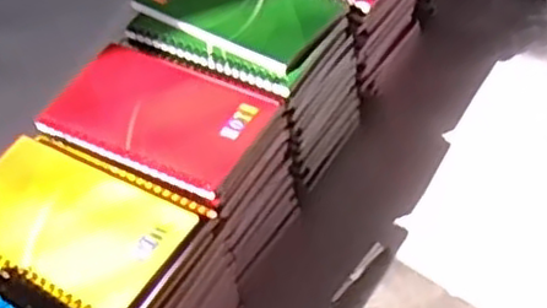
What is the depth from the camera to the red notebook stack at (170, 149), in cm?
55.5
